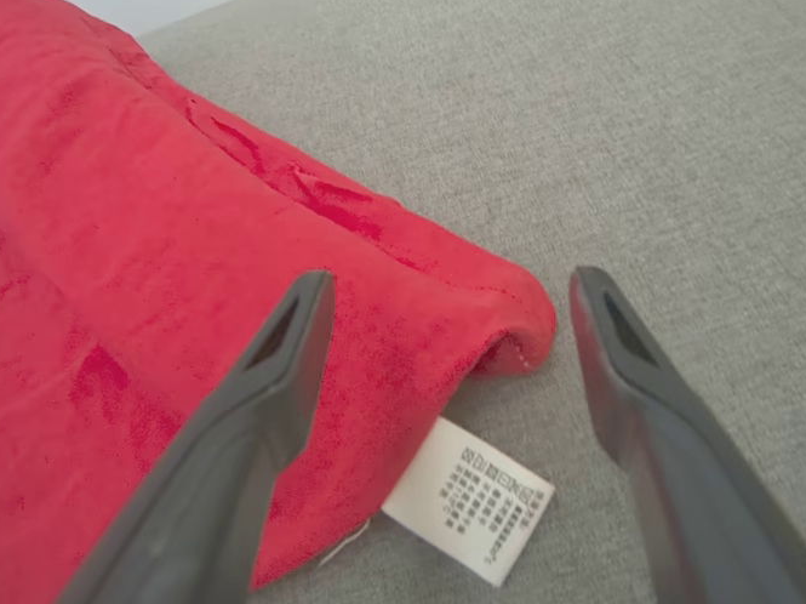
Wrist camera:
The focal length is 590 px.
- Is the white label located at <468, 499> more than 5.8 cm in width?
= no
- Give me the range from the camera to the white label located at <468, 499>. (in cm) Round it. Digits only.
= 14
